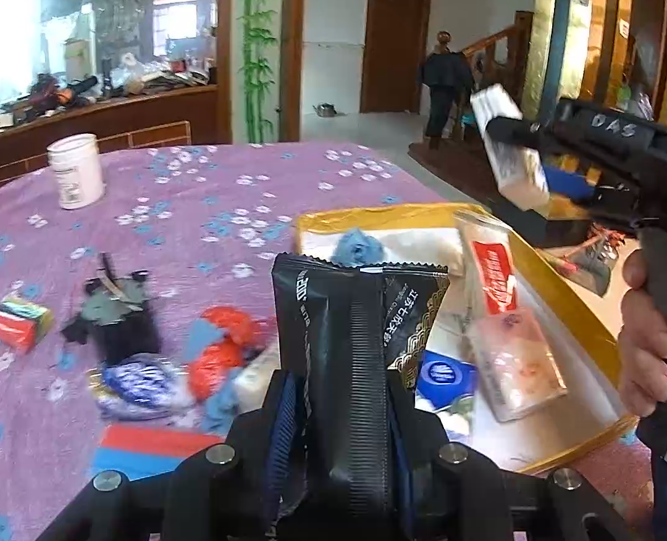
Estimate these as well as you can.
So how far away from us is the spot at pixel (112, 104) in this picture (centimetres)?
Close to 100.4 cm.

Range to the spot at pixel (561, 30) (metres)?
Its depth is about 1.486 m.

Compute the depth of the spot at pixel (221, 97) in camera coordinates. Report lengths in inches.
Its depth is about 45.7 in.

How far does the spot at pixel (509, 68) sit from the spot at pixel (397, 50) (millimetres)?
Estimated: 1930 mm.

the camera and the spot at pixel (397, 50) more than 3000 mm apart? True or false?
True

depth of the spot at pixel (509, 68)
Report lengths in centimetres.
That's 304.1 cm.

